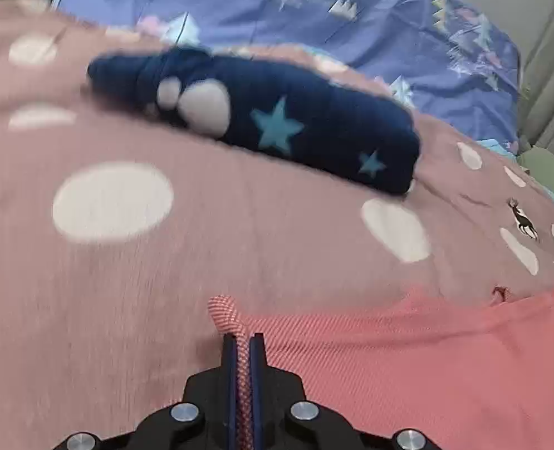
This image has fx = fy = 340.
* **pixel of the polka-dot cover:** (x=27, y=285)
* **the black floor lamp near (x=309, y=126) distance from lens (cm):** Can't see any black floor lamp
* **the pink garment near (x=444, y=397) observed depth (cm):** 14.4
